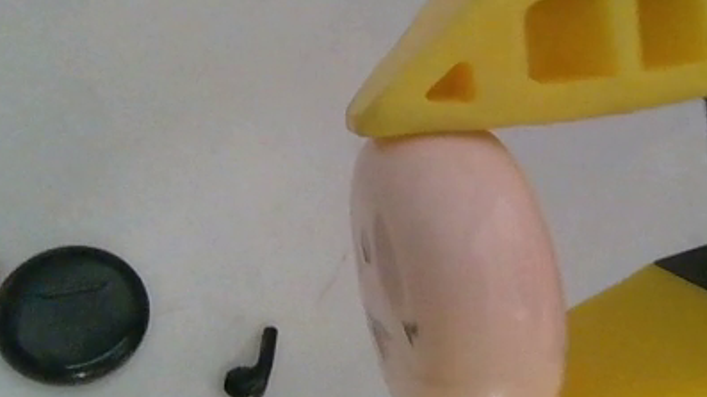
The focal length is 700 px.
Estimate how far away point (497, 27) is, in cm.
8.5
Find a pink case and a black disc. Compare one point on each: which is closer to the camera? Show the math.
Pink case: pixel (458, 289), depth: about 8.0 cm
Black disc: pixel (70, 314), depth: about 24.0 cm
Compare the depths: 8.0 < 24.0
Closer to the camera: pink case
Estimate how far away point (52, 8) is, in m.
0.292
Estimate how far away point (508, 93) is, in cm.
8.6
